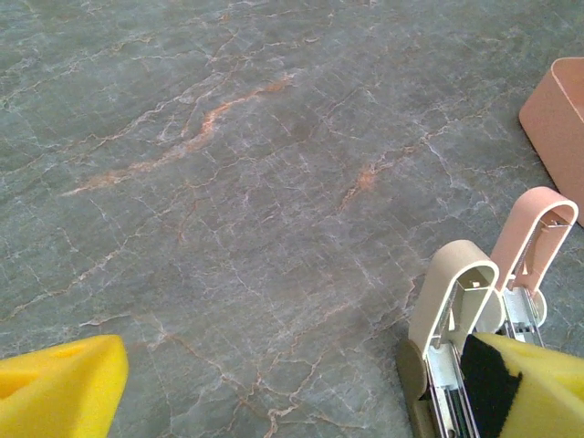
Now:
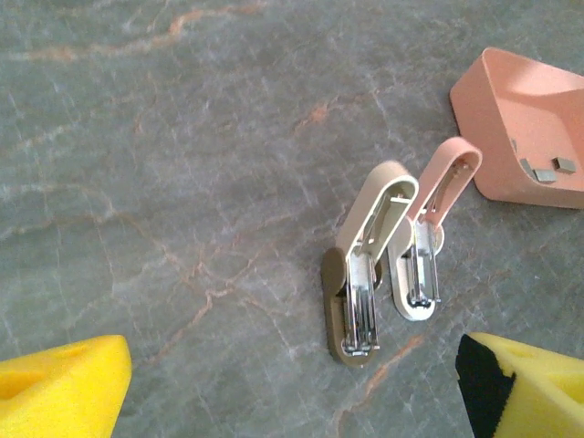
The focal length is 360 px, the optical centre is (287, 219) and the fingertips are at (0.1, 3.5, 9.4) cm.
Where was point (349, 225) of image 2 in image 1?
[422, 315]
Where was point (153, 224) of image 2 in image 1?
[206, 341]
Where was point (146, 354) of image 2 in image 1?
out of view
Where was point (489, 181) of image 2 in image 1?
out of view
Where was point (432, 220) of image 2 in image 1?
[525, 284]
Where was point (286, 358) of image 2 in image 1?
out of view
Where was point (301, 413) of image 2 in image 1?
out of view
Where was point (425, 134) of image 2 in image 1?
[496, 172]
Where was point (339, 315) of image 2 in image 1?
[428, 423]
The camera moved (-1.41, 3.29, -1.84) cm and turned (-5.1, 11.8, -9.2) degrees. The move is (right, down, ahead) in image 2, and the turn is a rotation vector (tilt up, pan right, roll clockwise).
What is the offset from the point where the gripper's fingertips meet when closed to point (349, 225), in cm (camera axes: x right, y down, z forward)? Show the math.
Match in image 1: (422, 315)
Lens distortion: small
With the camera's turn undone = (422, 315) rotated by (5.1, -11.8, 9.2) degrees = (328, 291)
Parallax in y = 291 - 225 = 66 px
Pixels from centre = 291 - 219 = 72 px
Depth = (focal length * move down - pixels from centre * move ahead) / parallax = (360 * 3.29 - 72 * (-1.84)) / 66 = (1184.4 - (-132.48)) / 66 = 1316.88 / 66 = 20.0 cm
Right of the camera = (x - centre x) * depth / focal length = (349 - 287) * 20.0 / 360 = 3.4 cm
Down from the camera = (y - centre y) * depth / focal length = (225 - 219) * 20.0 / 360 = 0.3 cm
From the fingertips = (right, down, depth) - fingertips = (3.4, 0.3, 20.0) - (0.1, 3.5, 9.4) = (3.3, -3.2, 10.6) cm
Between the fingers? no
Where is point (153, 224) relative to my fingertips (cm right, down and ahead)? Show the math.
Match in image 1: (206, 341)
Lens distortion: small
With the camera's turn undone = (206, 341) rotated by (5.1, -11.8, 9.2) degrees = (109, 293)
Parallax in y = 293 - 224 = 69 px
Pixels from centre = 293 - 219 = 74 px
Depth = (focal length * move down - pixels from centre * move ahead) / parallax = (360 * 3.29 - 74 * (-1.84)) / 69 = (1184.4 - (-136.16)) / 69 = 1320.56 / 69 = 19.1 cm
Right of the camera = (x - centre x) * depth / focal length = (153 - 287) * 19.1 / 360 = -7.1 cm
Down from the camera = (y - centre y) * depth / focal length = (224 - 219) * 19.1 / 360 = 0.3 cm
From the fingertips = (right, down, depth) - fingertips = (-7.1, 0.3, 19.1) - (0.1, 3.5, 9.4) = (-7.2, -3.2, 9.7) cm
Between the fingers? no
